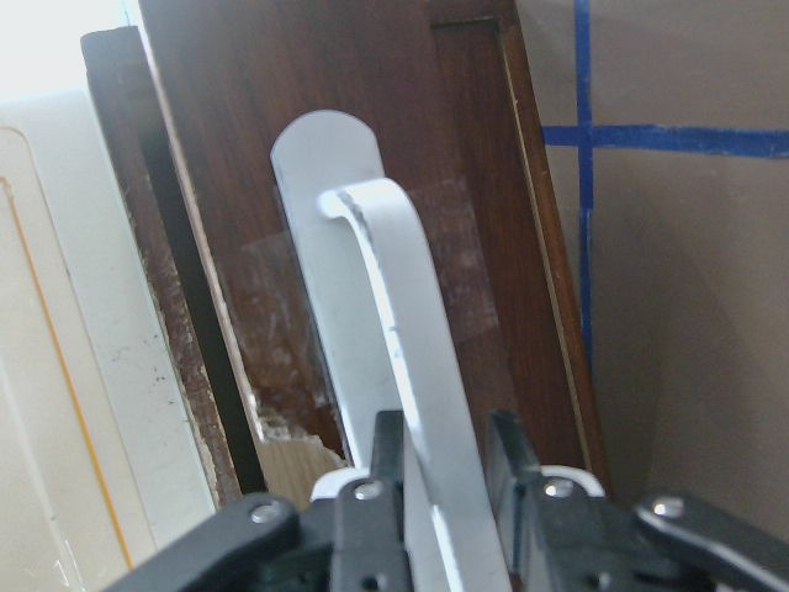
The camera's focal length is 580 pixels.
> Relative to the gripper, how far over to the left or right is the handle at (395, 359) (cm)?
left: 1.3 cm
